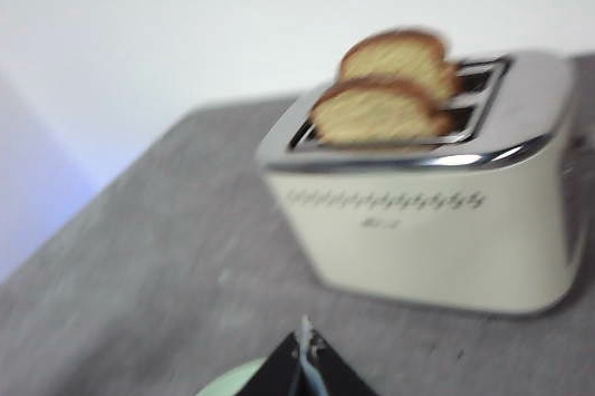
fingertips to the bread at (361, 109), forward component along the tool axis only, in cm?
27.5
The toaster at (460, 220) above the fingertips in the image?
yes
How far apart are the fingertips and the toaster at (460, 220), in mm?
263
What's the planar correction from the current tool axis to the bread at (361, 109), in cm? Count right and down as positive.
[4.3, -3.2]
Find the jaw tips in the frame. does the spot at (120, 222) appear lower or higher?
higher
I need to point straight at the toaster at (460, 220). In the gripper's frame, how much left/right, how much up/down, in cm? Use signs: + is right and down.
[11.4, 4.2]
